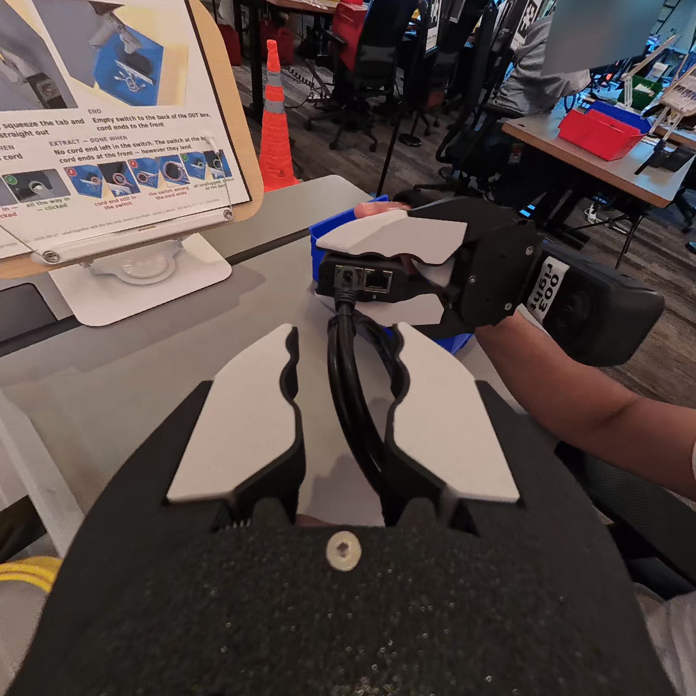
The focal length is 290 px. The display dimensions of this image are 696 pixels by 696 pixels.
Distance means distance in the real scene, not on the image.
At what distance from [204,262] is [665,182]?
1913 mm

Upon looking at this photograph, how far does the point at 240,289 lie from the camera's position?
49.4 centimetres

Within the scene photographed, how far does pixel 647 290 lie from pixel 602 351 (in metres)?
0.032

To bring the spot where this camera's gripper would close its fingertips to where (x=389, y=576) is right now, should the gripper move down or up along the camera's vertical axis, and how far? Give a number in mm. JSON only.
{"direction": "down", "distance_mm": 46}

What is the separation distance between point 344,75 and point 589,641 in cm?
300.1

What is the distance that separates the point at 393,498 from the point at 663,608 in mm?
289

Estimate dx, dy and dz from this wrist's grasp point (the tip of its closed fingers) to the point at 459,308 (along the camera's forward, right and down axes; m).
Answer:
(0.067, 0.081, -0.019)

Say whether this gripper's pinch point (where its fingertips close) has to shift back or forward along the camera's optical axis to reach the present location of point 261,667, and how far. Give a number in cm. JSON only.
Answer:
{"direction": "back", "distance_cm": 10.5}

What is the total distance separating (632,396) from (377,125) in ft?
11.993

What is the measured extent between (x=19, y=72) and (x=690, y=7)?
681.0 centimetres

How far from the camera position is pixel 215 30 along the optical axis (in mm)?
344

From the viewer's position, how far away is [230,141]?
384mm

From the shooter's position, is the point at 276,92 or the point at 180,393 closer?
the point at 180,393

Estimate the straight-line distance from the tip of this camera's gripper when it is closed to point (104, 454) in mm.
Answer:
339

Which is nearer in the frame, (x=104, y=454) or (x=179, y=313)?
(x=104, y=454)

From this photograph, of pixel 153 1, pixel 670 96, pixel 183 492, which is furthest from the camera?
pixel 670 96

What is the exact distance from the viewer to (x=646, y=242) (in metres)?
2.613

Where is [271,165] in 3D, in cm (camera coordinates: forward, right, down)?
(183.4, -48.1, -114.6)

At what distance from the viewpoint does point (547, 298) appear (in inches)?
7.33

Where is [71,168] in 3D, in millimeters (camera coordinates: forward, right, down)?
(295, -280, -182)

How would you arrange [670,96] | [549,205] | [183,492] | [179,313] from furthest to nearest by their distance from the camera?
[670,96] → [549,205] → [179,313] → [183,492]

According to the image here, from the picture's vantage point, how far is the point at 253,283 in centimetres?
50.6

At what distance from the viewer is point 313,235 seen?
0.460 meters

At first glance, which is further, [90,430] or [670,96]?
[670,96]

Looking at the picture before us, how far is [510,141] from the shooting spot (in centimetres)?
171.4

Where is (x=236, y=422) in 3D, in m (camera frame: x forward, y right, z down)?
(0.078, -0.030, 0.020)
